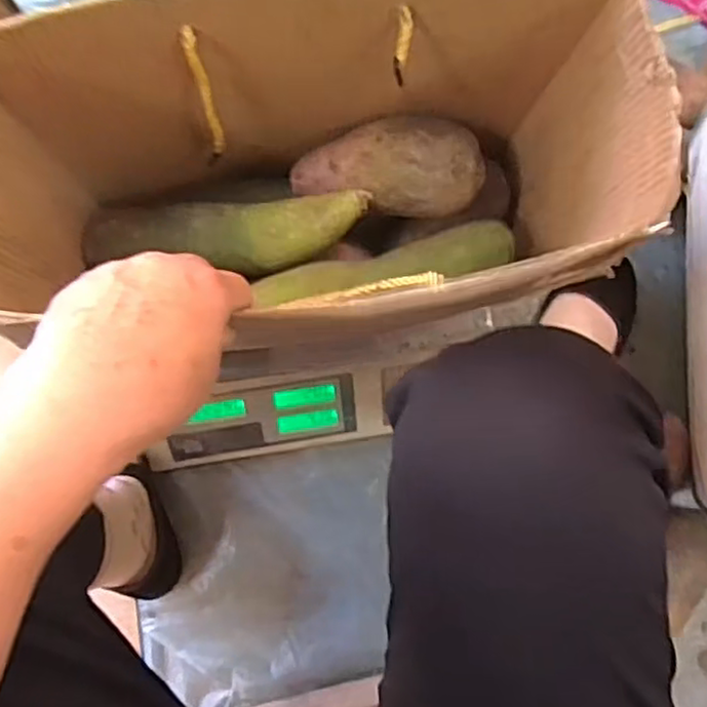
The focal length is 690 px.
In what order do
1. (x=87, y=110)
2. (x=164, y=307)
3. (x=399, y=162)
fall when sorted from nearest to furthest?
1. (x=164, y=307)
2. (x=87, y=110)
3. (x=399, y=162)

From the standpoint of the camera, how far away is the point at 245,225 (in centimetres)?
49.9

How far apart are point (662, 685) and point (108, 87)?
0.43 meters

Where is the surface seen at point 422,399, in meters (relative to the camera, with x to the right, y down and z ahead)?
(0.031, 0.021, 0.314)

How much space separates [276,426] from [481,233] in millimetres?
268

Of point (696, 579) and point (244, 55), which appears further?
point (696, 579)

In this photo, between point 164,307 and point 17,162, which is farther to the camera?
point 17,162

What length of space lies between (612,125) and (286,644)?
53.1cm

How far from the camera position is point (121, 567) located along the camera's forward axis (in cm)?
55.5

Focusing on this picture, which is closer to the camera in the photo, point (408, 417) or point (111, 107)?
point (408, 417)

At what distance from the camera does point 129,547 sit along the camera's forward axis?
557 millimetres

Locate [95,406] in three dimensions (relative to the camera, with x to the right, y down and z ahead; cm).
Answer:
(-8.8, 1.8, 23.3)

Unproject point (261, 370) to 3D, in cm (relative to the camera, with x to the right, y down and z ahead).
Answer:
(-8.2, 1.5, 60.5)

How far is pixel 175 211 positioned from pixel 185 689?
453 mm

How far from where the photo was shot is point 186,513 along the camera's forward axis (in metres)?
0.68

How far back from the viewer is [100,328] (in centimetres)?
25.3

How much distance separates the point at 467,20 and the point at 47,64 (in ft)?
0.79

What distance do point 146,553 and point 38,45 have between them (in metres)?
0.40

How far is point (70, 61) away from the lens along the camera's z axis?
372mm

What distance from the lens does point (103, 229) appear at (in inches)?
20.48

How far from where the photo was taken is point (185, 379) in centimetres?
26.1

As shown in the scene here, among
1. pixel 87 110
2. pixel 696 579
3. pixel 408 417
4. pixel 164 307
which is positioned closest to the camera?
pixel 164 307

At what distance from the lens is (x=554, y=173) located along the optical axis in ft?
1.66
